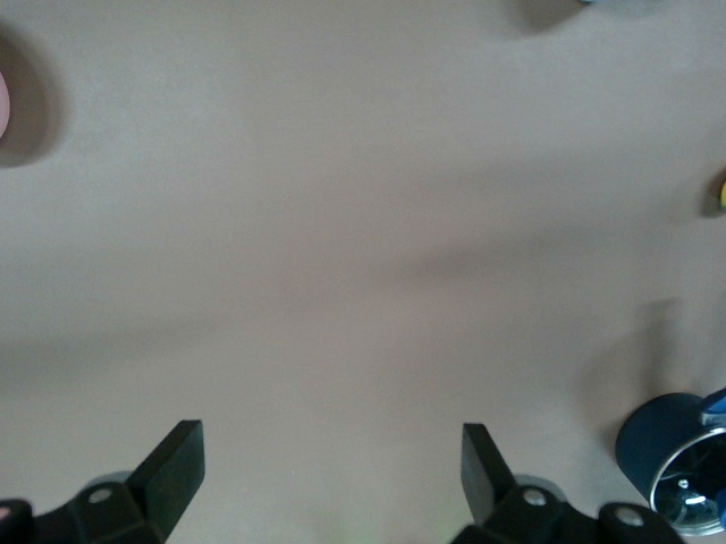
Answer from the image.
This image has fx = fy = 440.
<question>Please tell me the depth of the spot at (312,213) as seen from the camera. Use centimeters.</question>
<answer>48.1 cm, roughly.</answer>
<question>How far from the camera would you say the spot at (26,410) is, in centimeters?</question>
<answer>52.6 cm or so.</answer>
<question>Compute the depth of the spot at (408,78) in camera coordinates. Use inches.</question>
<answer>Roughly 17.6 in.</answer>
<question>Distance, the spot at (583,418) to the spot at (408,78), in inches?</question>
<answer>Estimated: 19.7 in.</answer>
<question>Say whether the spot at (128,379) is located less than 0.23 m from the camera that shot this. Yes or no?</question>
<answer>no</answer>
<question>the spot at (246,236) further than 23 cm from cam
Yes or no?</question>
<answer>yes</answer>
